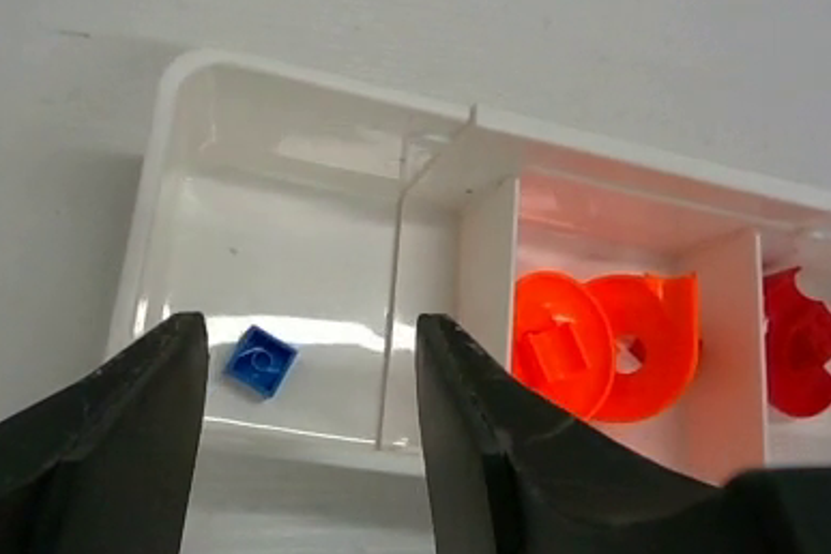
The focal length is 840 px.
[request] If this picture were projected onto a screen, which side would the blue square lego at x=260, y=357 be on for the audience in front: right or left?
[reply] left
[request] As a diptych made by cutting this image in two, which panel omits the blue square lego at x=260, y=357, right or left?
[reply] right
